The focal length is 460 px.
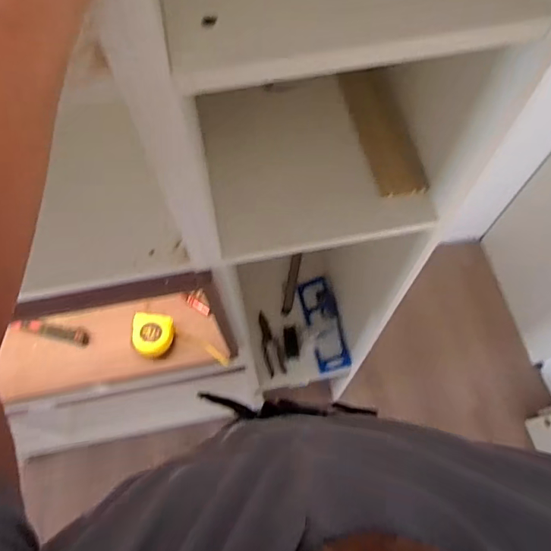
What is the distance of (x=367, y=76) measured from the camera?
2.174 feet

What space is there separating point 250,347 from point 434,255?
1.095m

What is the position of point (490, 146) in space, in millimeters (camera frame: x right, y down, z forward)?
(219, -132, 467)

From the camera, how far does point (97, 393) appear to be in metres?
1.039

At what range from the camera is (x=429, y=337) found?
201.4 centimetres

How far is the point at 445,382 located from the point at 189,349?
4.498ft

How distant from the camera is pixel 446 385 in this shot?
1924mm

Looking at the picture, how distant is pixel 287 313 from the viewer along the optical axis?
4.711 ft

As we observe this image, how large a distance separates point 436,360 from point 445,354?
4.4 cm

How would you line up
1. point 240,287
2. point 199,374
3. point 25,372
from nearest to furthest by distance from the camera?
point 25,372
point 199,374
point 240,287

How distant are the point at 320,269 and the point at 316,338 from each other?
0.228 metres

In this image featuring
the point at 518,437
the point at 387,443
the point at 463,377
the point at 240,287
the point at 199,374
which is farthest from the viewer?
the point at 463,377

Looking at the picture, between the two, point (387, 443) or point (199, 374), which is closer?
point (387, 443)

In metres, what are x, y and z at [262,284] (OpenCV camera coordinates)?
(-0.039, 0.029, 1.414)

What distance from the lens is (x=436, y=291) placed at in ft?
6.674

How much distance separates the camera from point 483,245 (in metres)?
2.020

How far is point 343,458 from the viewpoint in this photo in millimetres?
309

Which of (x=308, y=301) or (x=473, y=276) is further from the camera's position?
(x=473, y=276)

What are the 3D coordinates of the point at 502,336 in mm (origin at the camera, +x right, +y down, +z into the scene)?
(915, 246, 1846)

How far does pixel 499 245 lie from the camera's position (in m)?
1.963

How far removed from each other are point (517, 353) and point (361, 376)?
0.639 m

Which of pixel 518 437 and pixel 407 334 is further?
pixel 407 334

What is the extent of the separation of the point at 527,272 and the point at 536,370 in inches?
15.45
